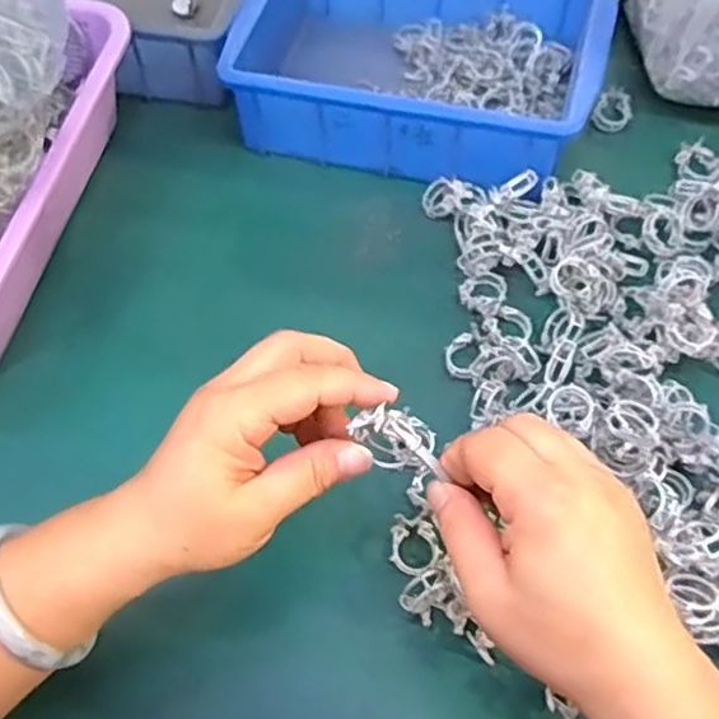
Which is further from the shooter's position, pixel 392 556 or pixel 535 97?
pixel 535 97

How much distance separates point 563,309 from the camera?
45.5 cm

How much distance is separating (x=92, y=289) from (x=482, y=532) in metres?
0.320

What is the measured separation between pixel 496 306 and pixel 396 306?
0.063 m

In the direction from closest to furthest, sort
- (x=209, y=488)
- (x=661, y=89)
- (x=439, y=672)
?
(x=209, y=488) < (x=439, y=672) < (x=661, y=89)

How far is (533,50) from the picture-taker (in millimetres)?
553

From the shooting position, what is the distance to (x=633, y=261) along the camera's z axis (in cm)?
47.9

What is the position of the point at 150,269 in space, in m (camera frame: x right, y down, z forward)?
(-0.141, -0.060, 0.485)

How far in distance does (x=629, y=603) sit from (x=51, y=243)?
1.375 feet

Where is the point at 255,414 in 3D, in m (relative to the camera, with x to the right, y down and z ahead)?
(-0.041, 0.022, 0.283)

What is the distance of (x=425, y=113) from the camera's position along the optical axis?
480mm

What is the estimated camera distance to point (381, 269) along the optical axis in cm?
49.0

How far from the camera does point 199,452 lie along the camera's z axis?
0.279 metres

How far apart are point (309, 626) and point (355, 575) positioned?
36mm

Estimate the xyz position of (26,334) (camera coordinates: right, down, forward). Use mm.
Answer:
(-220, -17, 467)

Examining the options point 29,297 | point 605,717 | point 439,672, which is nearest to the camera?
point 605,717

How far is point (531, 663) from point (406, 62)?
1.533 ft

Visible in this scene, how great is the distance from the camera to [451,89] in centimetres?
55.5

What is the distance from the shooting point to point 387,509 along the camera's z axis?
0.400 meters

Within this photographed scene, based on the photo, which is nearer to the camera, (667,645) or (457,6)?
(667,645)

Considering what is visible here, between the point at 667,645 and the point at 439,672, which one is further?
the point at 439,672

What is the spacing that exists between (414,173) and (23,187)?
257 mm

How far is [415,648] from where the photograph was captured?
1.191 feet
